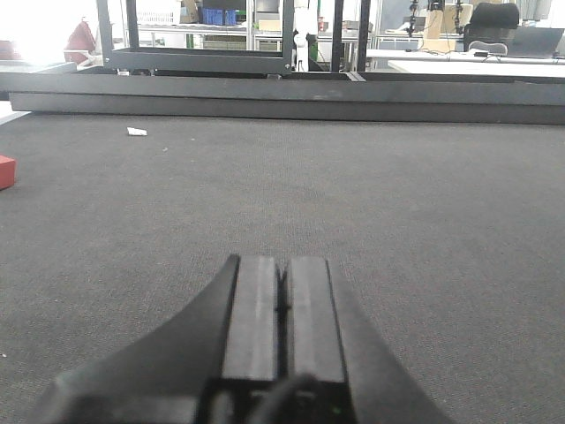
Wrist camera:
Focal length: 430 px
Q1. the depth at the white scrap at pixel <138, 132>, in inches? Answer in JSON.
A1. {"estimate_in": 31.4}

Q2. is the spot at pixel <527, 253> more distant from the lens than the spot at pixel <561, 294>
Answer in JSON.
A2. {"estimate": true}

Q3. The spot at pixel <289, 376> and the spot at pixel <244, 161>: which of them is farther from the lens? Answer in JSON.
A3. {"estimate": "spot at pixel <244, 161>"}

